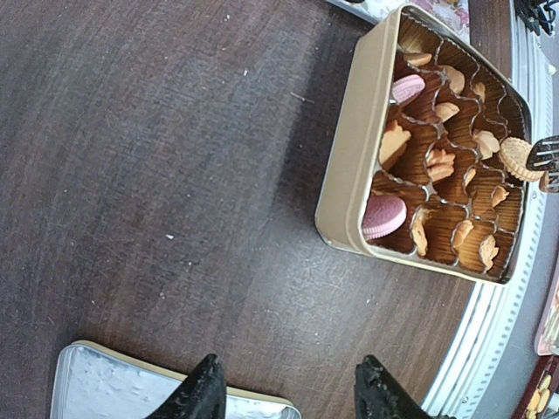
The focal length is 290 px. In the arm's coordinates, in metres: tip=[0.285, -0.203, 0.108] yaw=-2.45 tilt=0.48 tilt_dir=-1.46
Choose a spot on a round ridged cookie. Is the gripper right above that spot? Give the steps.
Round ridged cookie: at (515, 148)
Spot straight below the gripper: (247, 293)
Gap right in the picture ≈ 0.202 m
Gap up in the picture ≈ 0.107 m
Picture right, in the arm's axes = (cos(yaw), sin(yaw)) = (cos(-2.45), sin(-2.45)) = (-0.770, -0.638)
Picture up, in the arm's axes = (-sin(yaw), cos(yaw)) = (0.638, -0.770)
Move = gap right · picture right + gap up · picture up = 0.202 · (-0.770, -0.638) + 0.107 · (0.638, -0.770) = (-0.087, -0.211) m
Goal = tip + move = (0.285, -0.203) + (-0.087, -0.211) = (0.198, -0.414) m
Distance to move = √((-0.087)² + (-0.211)²) = 0.228 m
Lined up (within 0.02 m)? 0.228 ≥ 0.02, so no
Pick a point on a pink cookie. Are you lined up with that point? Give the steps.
Pink cookie: at (385, 213)
Spot straight below the gripper: (247, 293)
Gap right in the picture ≈ 0.080 m
Gap up in the picture ≈ 0.054 m
Picture right, in the arm's axes = (cos(yaw), sin(yaw)) = (cos(-2.45), sin(-2.45)) = (-0.770, -0.638)
Picture up, in the arm's axes = (-sin(yaw), cos(yaw)) = (0.638, -0.770)
Move = gap right · picture right + gap up · picture up = 0.080 · (-0.770, -0.638) + 0.054 · (0.638, -0.770) = (-0.027, -0.093) m
Goal = tip + move = (0.285, -0.203) + (-0.027, -0.093) = (0.258, -0.296) m
Distance to move = √((-0.027)² + (-0.093)²) = 0.097 m
Lined up (within 0.02 m)? 0.097 ≥ 0.02, so no
